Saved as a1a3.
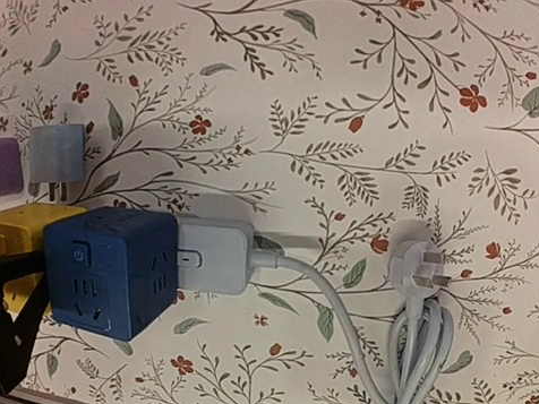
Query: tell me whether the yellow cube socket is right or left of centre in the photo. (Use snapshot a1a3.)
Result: left
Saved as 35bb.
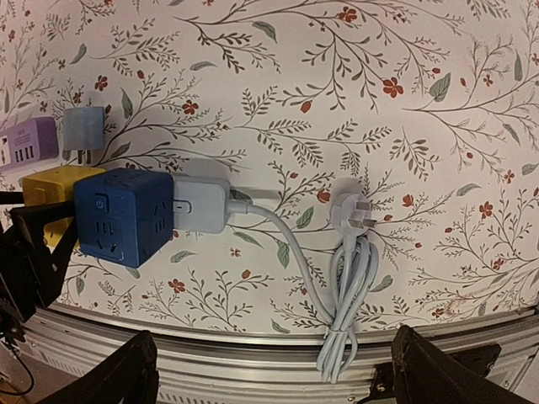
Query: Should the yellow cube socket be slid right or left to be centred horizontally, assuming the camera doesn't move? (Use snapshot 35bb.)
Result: right
